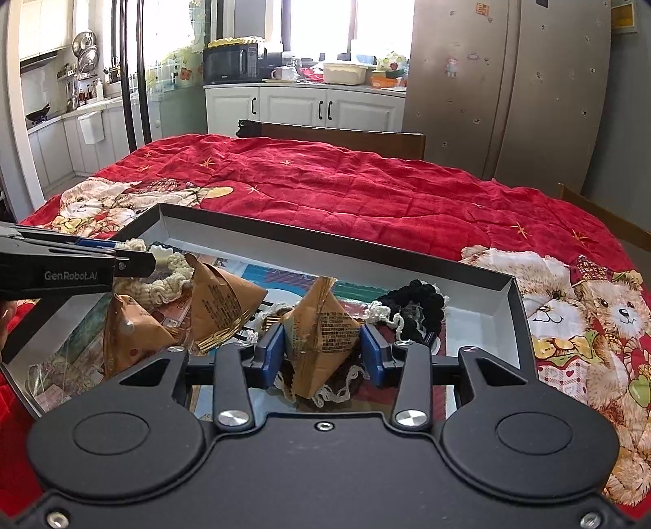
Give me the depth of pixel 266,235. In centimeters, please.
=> 24.1
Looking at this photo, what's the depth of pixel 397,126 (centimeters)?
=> 150.2
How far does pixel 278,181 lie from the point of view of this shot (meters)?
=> 0.393
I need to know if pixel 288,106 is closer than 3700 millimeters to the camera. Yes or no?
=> yes
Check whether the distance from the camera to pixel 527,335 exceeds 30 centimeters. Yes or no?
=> no
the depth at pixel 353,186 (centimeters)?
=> 38.1
